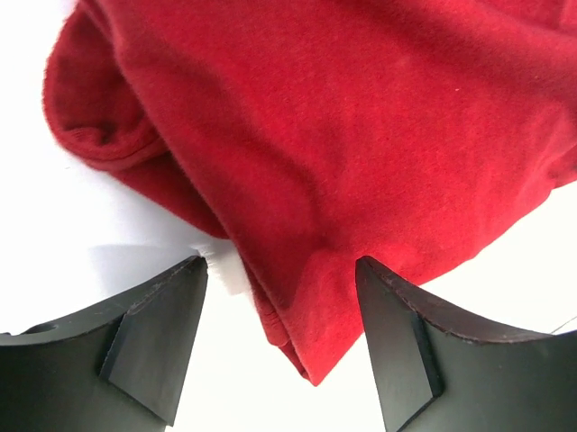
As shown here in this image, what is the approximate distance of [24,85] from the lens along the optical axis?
3.65 inches

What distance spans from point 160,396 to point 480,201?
0.582ft

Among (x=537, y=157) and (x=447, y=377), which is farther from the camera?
(x=537, y=157)

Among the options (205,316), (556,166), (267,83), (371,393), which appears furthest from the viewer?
(371,393)

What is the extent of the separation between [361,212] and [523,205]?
0.455 feet

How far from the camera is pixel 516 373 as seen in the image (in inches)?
1.88

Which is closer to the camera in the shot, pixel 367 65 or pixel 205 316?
pixel 367 65

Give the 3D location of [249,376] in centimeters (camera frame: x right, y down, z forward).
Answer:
(-2.4, 8.9, 20.0)

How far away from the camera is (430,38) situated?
13.3cm

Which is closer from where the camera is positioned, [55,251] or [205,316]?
[55,251]

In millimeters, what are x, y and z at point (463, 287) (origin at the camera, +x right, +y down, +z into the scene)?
(145, 56, 295)

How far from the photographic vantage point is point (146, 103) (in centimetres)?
10.2

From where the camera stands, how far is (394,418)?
0.304ft

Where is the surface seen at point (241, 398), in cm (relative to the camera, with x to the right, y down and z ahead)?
(-2.9, 10.4, 20.6)

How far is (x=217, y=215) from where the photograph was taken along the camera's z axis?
12.3cm

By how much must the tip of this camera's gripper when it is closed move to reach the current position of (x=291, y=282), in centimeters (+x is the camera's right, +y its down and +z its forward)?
(0.6, 1.0, 0.1)

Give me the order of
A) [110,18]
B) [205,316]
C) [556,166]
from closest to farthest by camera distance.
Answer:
1. [110,18]
2. [205,316]
3. [556,166]

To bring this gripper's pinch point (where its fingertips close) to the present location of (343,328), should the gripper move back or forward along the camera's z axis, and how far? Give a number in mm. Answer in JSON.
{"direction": "forward", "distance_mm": 35}

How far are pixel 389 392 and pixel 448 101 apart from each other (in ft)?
0.40

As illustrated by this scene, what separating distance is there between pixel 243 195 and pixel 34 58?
0.227ft

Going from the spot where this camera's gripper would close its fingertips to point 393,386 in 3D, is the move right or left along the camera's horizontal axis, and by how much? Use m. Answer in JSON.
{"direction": "right", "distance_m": 0.033}

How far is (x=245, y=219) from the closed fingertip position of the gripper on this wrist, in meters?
0.03

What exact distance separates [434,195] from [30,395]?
0.16 meters

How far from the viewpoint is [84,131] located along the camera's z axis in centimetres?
10.1

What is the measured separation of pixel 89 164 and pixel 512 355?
0.370 feet

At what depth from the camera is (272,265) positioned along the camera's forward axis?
14.2cm

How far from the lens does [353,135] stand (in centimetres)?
13.9
